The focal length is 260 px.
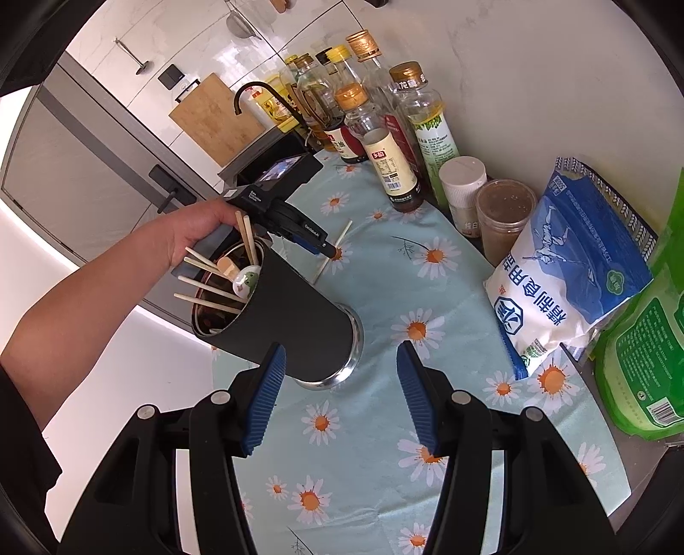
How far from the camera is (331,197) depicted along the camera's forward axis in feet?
1.639

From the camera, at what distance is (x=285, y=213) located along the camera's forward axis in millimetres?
295

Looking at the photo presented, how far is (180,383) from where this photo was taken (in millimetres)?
1366

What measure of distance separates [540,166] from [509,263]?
0.101 m

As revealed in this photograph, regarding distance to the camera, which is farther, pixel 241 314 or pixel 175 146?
pixel 175 146

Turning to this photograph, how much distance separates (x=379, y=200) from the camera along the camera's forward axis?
16.54 inches

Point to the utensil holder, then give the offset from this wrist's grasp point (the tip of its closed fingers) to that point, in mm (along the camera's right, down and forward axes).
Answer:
(295, 324), offset (-39, -1, 98)

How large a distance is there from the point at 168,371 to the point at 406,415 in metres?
1.637

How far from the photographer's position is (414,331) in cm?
28.1

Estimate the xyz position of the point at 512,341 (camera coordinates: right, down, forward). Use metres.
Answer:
(0.166, 0.055, 0.207)

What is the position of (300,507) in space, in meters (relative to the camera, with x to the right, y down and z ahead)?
(-0.047, 0.270, 0.228)

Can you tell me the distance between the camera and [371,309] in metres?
0.325

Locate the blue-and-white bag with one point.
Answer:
[573,278]

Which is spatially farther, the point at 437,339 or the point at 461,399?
the point at 437,339

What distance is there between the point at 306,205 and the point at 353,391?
1.274 ft

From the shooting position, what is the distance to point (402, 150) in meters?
0.308

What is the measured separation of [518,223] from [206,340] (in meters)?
0.289

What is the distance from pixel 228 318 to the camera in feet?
0.851

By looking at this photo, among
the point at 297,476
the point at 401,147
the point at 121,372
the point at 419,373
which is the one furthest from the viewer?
the point at 121,372
